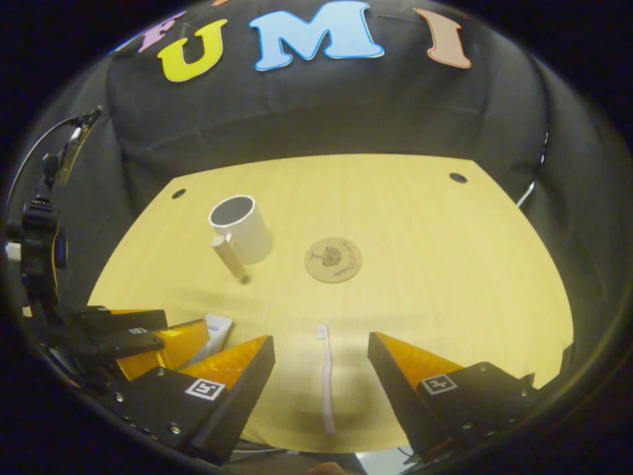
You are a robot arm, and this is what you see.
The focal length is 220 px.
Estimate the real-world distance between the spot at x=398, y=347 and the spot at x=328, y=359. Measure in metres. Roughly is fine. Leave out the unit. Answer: 0.14
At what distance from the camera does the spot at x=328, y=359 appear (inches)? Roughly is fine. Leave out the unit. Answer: 8
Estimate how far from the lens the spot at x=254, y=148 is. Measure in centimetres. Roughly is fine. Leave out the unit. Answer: 62
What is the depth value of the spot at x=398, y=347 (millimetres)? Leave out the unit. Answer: 114
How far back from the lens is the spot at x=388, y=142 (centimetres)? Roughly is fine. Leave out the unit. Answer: 55
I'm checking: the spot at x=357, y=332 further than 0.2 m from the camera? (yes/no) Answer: Yes.
